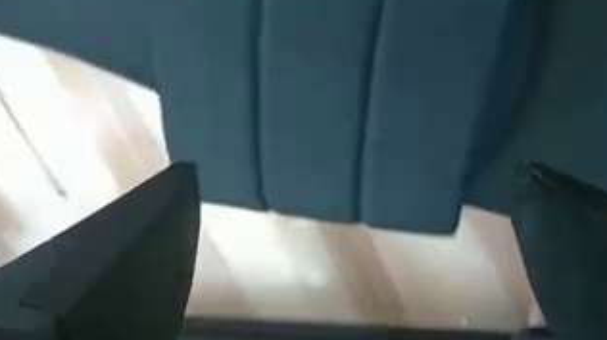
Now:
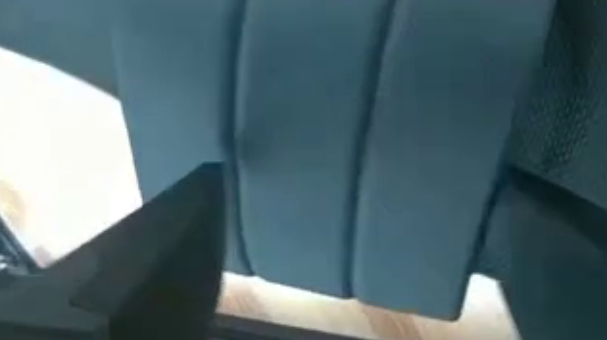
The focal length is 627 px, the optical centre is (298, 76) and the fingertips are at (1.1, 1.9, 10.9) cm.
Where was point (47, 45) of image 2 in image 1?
[54, 26]
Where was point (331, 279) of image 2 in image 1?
[341, 205]
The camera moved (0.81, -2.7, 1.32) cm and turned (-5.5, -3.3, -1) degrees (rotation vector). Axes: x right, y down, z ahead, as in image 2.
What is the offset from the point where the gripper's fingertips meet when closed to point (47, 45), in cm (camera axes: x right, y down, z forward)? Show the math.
In image 1: (54, 26)
Lens distortion: small
Corrected for the turn = (54, 26) rotated by (5.5, 3.3, 1) degrees = (93, -38)
Disparity in y = -38 - 45 = -83 px
Pixels from centre = -38 - 76 = -114 px
Depth = (focal length * move down - pixels from centre * move ahead) / disparity = (627 * (-2.7) - (-114) * 1.32) / (-83) = (-1692.9 - (-150.48)) / (-83) = -1542.42 / (-83) = 18.6 cm
Right of the camera = (x - centre x) * depth / focal length = (47 - 298) * 18.6 / 627 = -7.4 cm
Down from the camera = (y - centre y) * depth / focal length = (45 - 76) * 18.6 / 627 = -0.9 cm
From the fingertips = (right, down, depth) - fingertips = (-7.4, -0.9, 18.6) - (1.1, 1.9, 10.9) = (-8.5, -2.8, 7.7) cm
Would closing now pinch that exact spot? no
